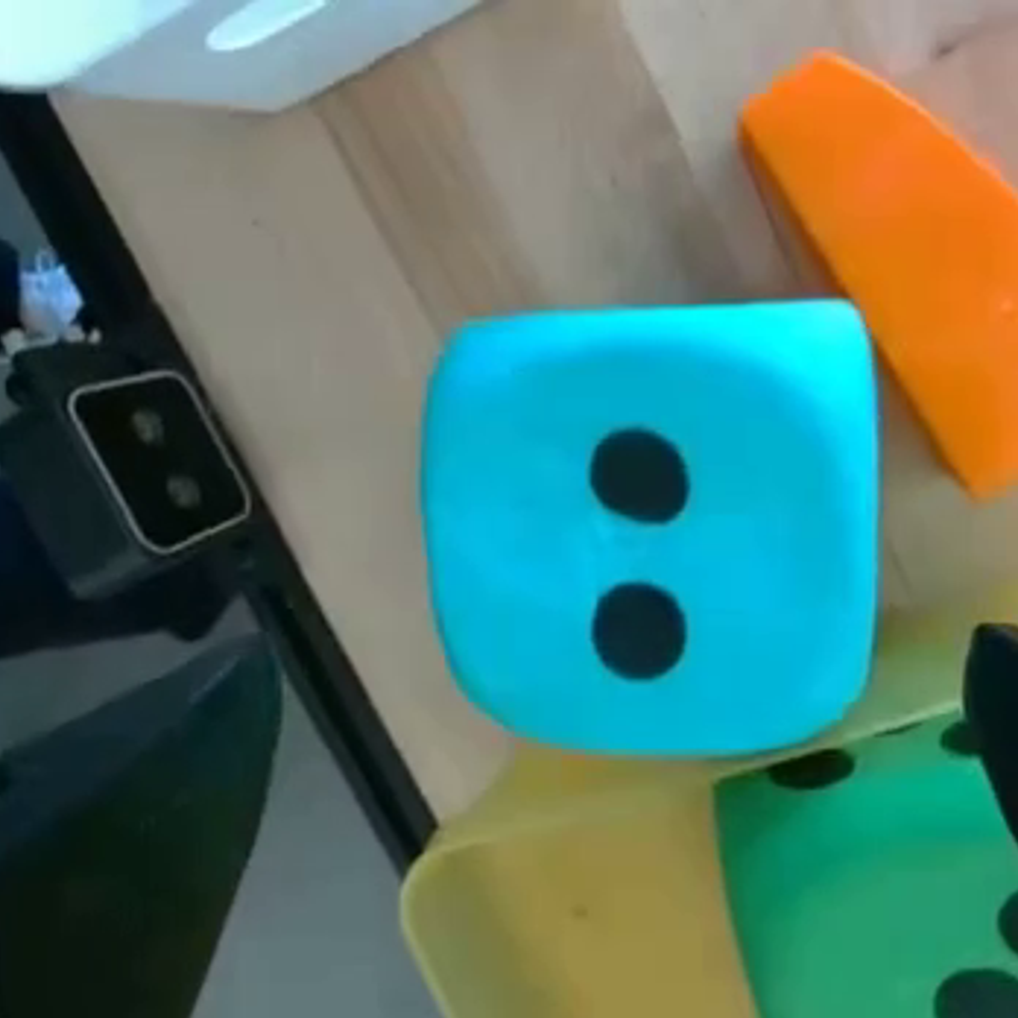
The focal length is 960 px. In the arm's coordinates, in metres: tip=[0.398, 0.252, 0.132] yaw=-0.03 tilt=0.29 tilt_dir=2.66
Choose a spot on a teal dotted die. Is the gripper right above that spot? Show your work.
Teal dotted die: at (650, 528)
Spot straight below the gripper: (706, 561)
Offset right in the image ≈ -0.010 m
Offset up in the image ≈ 0.006 m
Image right, in the arm's axes = (cos(yaw), sin(yaw)) = (cos(-0.03), sin(-0.03)) = (1.000, -0.030)
Image up, in the arm's axes = (-sin(yaw), cos(yaw)) = (0.030, 1.000)
Move = offset right · image right + offset up · image up = -0.010 · (1.000, -0.030) + 0.006 · (0.030, 1.000) = (-0.010, 0.006) m
Target = tip + move = (0.398, 0.252) + (-0.010, 0.006) = (0.388, 0.258) m
Distance to move = √((-0.010)² + 0.006²) = 0.012 m
Lined up (within 0.02 m)? 0.012 < 0.02, so yes
